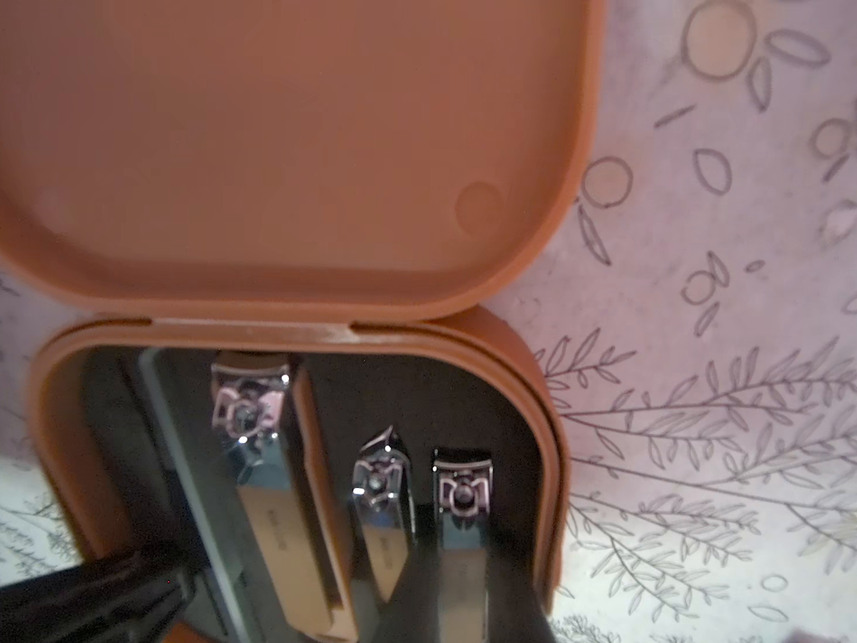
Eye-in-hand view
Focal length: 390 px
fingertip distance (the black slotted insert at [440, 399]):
4.3 cm
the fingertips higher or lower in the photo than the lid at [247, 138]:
Lower
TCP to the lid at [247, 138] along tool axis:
1.0 cm
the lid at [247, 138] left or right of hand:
Left
